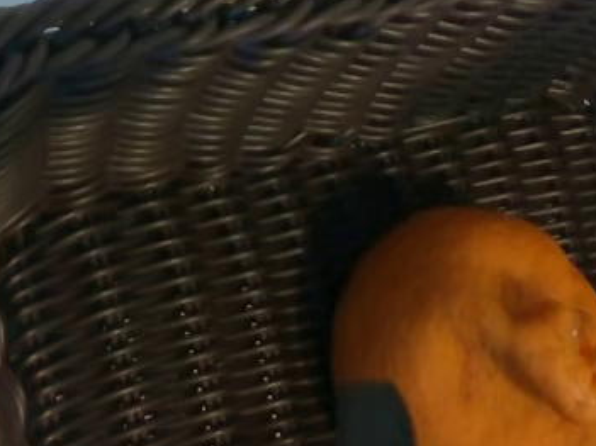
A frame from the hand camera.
If I'm looking through this camera, how far away is the surface at (306, 428)? Tell me briefly.
Answer: Roughly 220 millimetres.
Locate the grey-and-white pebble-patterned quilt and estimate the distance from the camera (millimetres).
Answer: There isn't a grey-and-white pebble-patterned quilt in this view.
Give the pixel coordinates of the orange.
Answer: (479, 351)
Where along the depth axis is the surface at (165, 111), counting from the camera? Answer in a sentence.
Answer: I'd estimate 177 millimetres.
